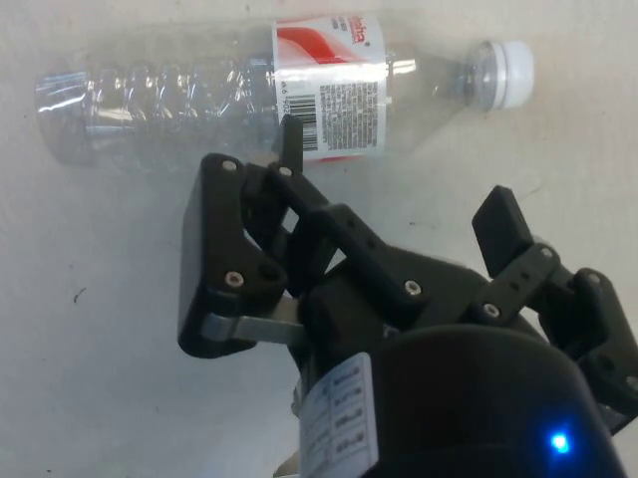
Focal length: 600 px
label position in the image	(331,89)
